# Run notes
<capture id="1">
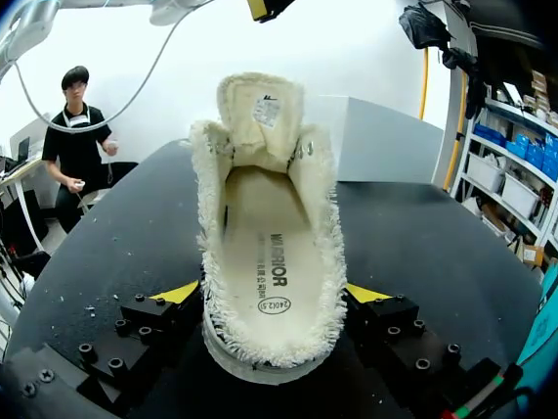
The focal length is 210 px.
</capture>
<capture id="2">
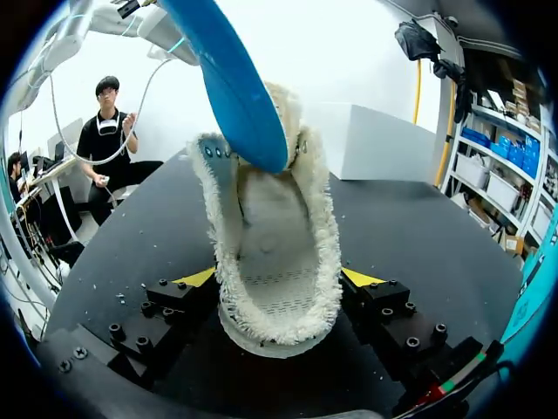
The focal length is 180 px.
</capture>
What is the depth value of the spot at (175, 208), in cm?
21.3 cm.
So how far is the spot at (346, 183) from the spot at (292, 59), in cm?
142.7 cm.
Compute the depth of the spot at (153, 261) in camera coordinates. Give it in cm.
13.3 cm.
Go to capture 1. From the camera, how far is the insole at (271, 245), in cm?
14.1 cm.
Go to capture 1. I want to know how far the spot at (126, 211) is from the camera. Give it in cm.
20.2 cm.
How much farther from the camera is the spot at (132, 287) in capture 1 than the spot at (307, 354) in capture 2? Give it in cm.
3.2 cm.
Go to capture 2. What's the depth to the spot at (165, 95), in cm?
112.5 cm.
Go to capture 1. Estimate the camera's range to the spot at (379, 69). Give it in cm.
127.5 cm.
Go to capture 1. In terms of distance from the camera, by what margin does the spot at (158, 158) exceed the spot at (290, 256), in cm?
27.1 cm.
